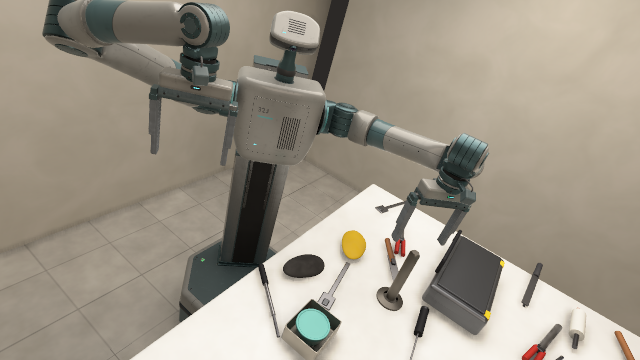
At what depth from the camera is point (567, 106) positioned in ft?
7.02

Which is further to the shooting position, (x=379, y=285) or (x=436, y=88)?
(x=436, y=88)

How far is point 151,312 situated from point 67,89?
1172 millimetres

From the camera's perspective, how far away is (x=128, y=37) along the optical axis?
0.62 metres

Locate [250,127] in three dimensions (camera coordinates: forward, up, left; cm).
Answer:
(115.2, 17.9, 23.6)

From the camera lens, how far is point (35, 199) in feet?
5.82

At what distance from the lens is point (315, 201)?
9.525 feet

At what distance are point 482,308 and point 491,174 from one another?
1585 millimetres

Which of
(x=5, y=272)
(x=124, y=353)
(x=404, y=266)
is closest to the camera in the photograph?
(x=404, y=266)

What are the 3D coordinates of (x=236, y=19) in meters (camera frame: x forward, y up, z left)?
(2.240, 1.062, 0.552)

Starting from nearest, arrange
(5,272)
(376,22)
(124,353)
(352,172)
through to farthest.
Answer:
(124,353) → (5,272) → (376,22) → (352,172)

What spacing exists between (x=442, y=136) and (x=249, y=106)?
1929mm

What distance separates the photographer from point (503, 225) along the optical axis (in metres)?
2.58

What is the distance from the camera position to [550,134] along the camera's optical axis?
2236 millimetres

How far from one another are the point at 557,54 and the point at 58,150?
114.24 inches

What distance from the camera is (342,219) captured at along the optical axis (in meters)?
1.57

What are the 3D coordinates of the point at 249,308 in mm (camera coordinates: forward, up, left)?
(1061, -403, 221)

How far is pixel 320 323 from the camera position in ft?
3.33

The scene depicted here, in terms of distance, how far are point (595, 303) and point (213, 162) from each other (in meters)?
3.02

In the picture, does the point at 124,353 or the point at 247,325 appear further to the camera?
the point at 124,353

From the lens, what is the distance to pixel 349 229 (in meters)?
1.52

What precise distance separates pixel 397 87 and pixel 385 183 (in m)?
0.84

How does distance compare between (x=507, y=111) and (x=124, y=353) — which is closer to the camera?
(x=124, y=353)
